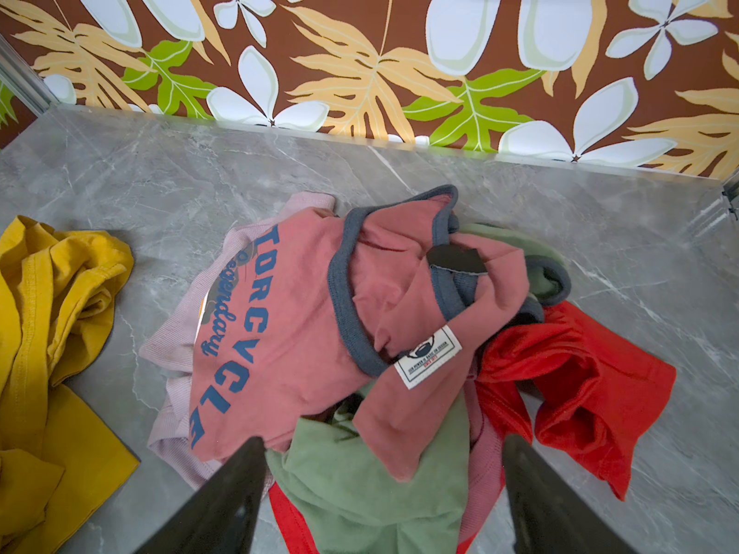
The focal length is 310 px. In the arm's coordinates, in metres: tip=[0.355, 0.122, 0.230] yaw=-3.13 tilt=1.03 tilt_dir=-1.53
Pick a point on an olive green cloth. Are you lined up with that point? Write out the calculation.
Olive green cloth: at (365, 512)
Spot straight below the gripper: (387, 469)
Error right in the picture ≈ -0.015 m
Error up in the picture ≈ -0.021 m
Picture right, in the arm's axes = (cos(yaw), sin(yaw)) = (cos(-3.13), sin(-3.13)) = (-1.000, -0.012)
Picture up, in the arm's axes = (-sin(yaw), cos(yaw)) = (0.012, -1.000)
Move = error right × picture right + error up × picture up = -0.015 × (-1.000, -0.012) + (-0.021) × (0.012, -1.000) = (0.015, 0.021) m
Target = tip + move = (0.355, 0.122) + (0.015, 0.021) = (0.370, 0.143) m
Length of the move = √(0.015² + 0.021²) = 0.026 m
Lined up (within 0.02 m)? 0.026 ≥ 0.02, so no
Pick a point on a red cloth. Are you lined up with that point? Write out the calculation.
Red cloth: at (291, 522)
Spot straight below the gripper: (387, 469)
Error right in the picture ≈ -0.083 m
Error up in the picture ≈ -0.031 m
Picture right, in the arm's axes = (cos(yaw), sin(yaw)) = (cos(-3.13), sin(-3.13)) = (-1.000, -0.012)
Picture up, in the arm's axes = (-sin(yaw), cos(yaw)) = (0.012, -1.000)
Move = error right × picture right + error up × picture up = -0.083 × (-1.000, -0.012) + (-0.031) × (0.012, -1.000) = (0.083, 0.032) m
Target = tip + move = (0.355, 0.122) + (0.083, 0.032) = (0.438, 0.154) m
Length of the move = √(0.083² + 0.032²) = 0.089 m
Lined up (within 0.02 m)? 0.089 ≥ 0.02, so no
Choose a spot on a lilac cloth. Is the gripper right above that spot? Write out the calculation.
Lilac cloth: at (167, 349)
Spot straight below the gripper: (387, 469)
Error right in the picture ≈ -0.235 m
Error up in the picture ≈ 0.110 m
Picture right, in the arm's axes = (cos(yaw), sin(yaw)) = (cos(-3.13), sin(-3.13)) = (-1.000, -0.012)
Picture up, in the arm's axes = (-sin(yaw), cos(yaw)) = (0.012, -1.000)
Move = error right × picture right + error up × picture up = -0.235 × (-1.000, -0.012) + 0.110 × (0.012, -1.000) = (0.236, -0.107) m
Target = tip + move = (0.355, 0.122) + (0.236, -0.107) = (0.591, 0.015) m
Length of the move = √(0.236² + (-0.107)²) = 0.259 m
Lined up (within 0.02 m)? 0.259 ≥ 0.02, so no
